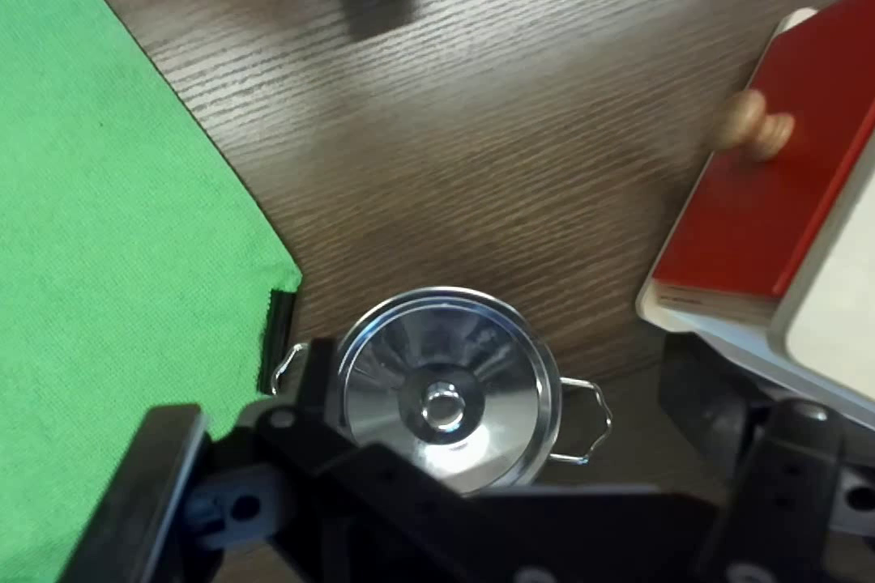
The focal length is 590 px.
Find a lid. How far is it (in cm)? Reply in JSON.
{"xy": [467, 348], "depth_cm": 25.8}
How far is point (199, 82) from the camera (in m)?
0.274
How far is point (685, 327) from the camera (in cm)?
26.2
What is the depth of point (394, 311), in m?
0.254
